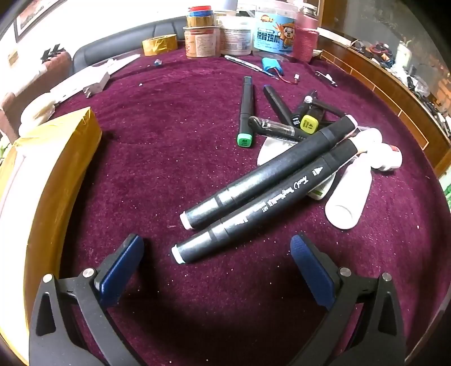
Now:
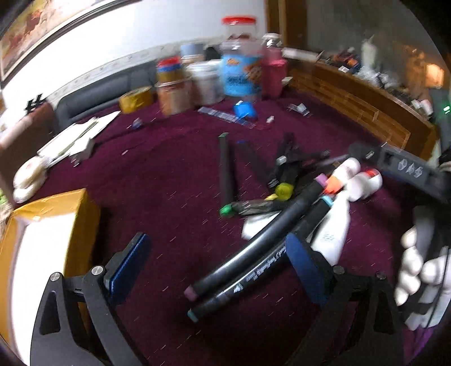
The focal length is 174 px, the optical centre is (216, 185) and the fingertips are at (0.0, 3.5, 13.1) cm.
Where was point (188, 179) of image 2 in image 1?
[204, 109]
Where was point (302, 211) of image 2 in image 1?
[327, 145]
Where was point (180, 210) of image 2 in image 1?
[190, 135]
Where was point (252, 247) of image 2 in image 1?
[266, 173]
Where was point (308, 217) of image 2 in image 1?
[333, 152]
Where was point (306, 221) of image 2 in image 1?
[331, 155]
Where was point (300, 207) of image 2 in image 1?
[325, 140]
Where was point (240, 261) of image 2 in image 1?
[250, 187]
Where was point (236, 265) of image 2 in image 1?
[244, 191]
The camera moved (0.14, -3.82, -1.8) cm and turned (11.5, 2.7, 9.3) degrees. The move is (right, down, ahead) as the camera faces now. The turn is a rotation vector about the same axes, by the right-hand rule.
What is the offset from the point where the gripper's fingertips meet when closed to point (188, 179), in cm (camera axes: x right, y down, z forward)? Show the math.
In image 1: (204, 109)
Lens distortion: too large to triangulate
Estimated depth ≈ 22.3 cm
Right of the camera = (x - centre x) × depth / focal length = (188 - 216) × 22.3 / 174 = -3.6 cm
Down from the camera = (y - centre y) × depth / focal length = (179 - 185) × 22.3 / 174 = -0.8 cm
Offset = (right, down, depth) - fingertips = (-3.6, -0.8, 22.3) - (0.0, 3.5, 13.1) = (-3.6, -4.3, 9.2) cm
Between the fingers? no
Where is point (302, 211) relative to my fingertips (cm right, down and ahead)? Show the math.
In image 1: (327, 145)
Lens distortion: too large to triangulate
Estimated depth ≈ 11.9 cm
Right of the camera ≈ 6.5 cm
Down from the camera ≈ 2.0 cm
Offset = (right, down, depth) - fingertips = (6.5, 2.0, 11.9) - (0.0, 3.5, 13.1) = (6.5, -1.5, -1.2) cm
Between the fingers? no
